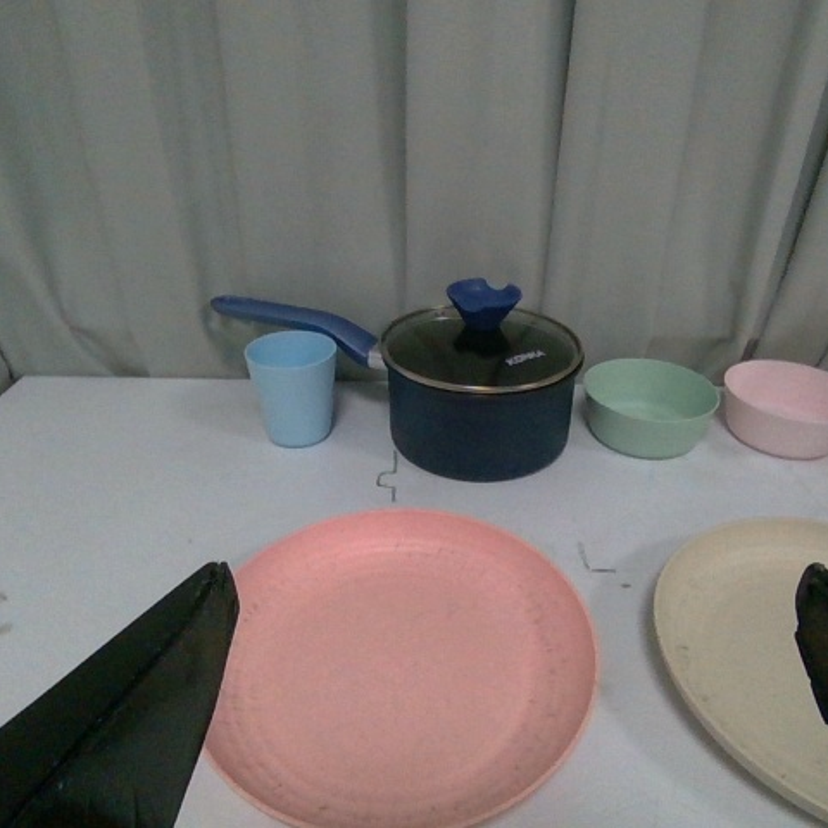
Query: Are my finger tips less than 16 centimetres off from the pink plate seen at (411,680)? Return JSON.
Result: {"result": false}
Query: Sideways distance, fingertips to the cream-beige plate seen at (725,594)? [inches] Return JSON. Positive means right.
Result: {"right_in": 7.0}
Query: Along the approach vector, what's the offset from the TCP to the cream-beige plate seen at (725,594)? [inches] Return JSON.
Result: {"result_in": 10.0}
